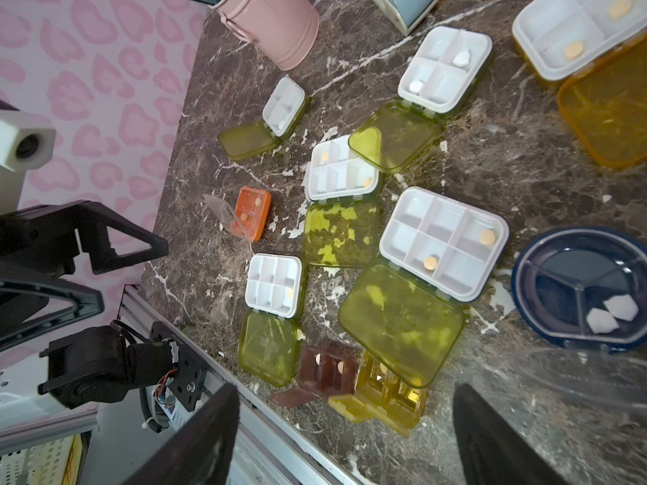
### What distance separates the point at [455, 47] from the camera?
Approx. 234 millimetres

### How far does the camera sit from the point at [576, 205]?
Approx. 178 millimetres

### depth of the point at [605, 241]
Approx. 155 millimetres

### What's the 3D distance the point at [576, 205] to the point at [354, 220]?
Approx. 184 millimetres

### Estimate the distance that separates the point at [305, 332] and the point at [616, 50].
Approx. 340 millimetres

